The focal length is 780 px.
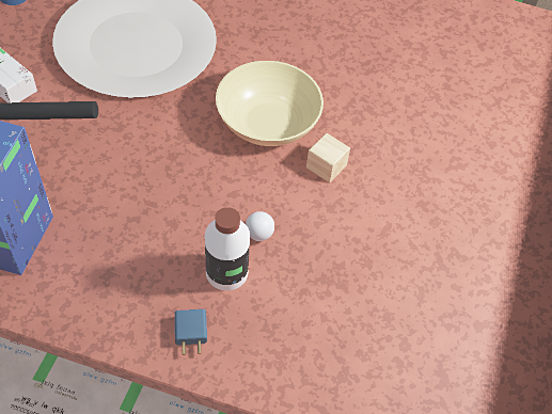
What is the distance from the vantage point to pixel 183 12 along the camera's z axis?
129.5cm

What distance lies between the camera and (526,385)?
964 millimetres

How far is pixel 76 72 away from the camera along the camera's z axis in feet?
3.943

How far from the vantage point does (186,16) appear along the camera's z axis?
50.81 inches

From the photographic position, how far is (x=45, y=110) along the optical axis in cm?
100.2

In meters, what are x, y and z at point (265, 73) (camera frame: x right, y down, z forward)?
(-0.016, -0.205, 1.198)

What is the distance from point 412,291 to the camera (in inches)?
40.65

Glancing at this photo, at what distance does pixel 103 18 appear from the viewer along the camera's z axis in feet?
4.210

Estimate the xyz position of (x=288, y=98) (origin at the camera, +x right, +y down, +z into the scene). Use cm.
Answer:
(2.0, -16.6, 120.1)

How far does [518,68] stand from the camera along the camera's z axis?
4.221ft

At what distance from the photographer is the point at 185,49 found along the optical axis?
125.5 centimetres
